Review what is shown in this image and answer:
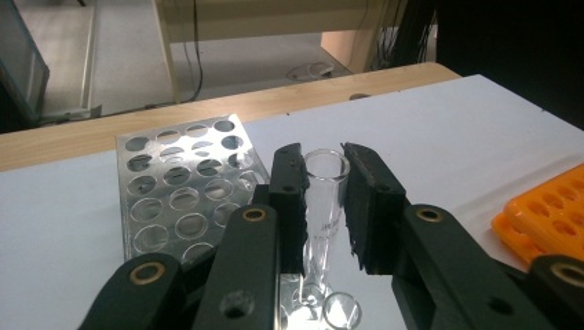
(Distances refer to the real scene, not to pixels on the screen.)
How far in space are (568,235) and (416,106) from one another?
26.1 cm

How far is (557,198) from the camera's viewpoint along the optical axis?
10.36 inches

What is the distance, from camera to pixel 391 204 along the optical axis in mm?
79

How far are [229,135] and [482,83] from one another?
19.49 inches

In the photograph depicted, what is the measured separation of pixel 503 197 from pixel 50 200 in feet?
1.518

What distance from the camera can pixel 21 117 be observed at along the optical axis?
1.135 metres

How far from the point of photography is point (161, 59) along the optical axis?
196.1cm

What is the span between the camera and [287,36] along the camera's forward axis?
2395mm

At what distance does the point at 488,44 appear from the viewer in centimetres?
111.0

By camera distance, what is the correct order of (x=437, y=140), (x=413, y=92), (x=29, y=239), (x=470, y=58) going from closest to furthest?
(x=29, y=239), (x=437, y=140), (x=413, y=92), (x=470, y=58)

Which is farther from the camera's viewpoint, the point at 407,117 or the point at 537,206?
the point at 407,117

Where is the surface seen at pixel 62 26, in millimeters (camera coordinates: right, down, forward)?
(-1736, -1050, 2245)

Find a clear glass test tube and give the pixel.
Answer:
(321, 206)

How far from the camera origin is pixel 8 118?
111.3 centimetres

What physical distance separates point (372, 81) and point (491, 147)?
22.8 centimetres

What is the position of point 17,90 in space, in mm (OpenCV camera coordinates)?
(-1032, -283, 1115)

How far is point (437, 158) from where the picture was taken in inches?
14.47

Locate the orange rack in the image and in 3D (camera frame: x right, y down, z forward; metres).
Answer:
(550, 212), at (0.218, 0.040, 0.250)

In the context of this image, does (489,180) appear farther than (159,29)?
No
